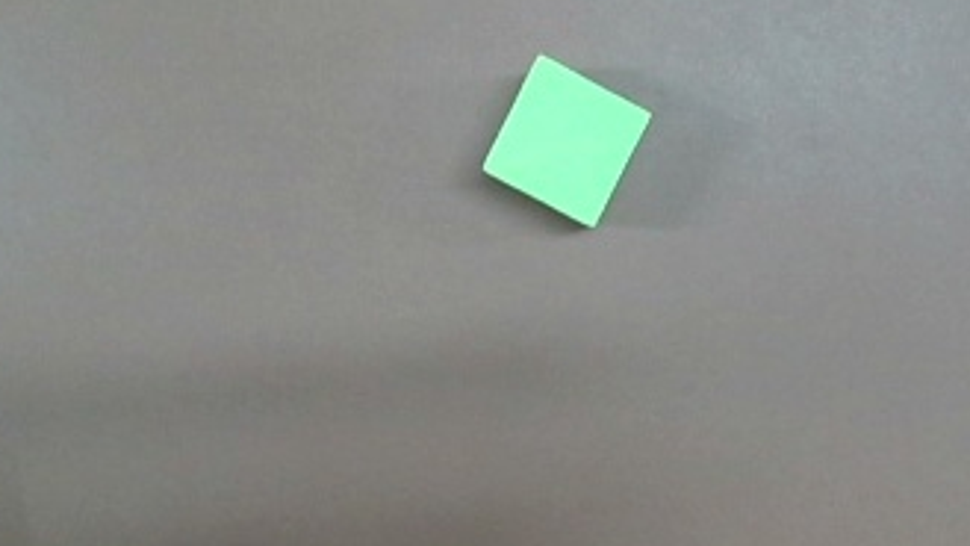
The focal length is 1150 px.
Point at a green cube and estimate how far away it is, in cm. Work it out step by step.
Location: (567, 143)
Edge pixels: (533, 203), (597, 83)
Apparent size = sqrt((597 - 533)^2 + (203 - 83)^2) = 136 px
Real size ≈ 6.3 cm
Distance from the camera = focal length * real size / apparent size = 1150 * 6.3 / 136 = 53.3 cm
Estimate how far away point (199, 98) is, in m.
0.594
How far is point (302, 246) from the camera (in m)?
0.607
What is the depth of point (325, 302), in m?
0.613
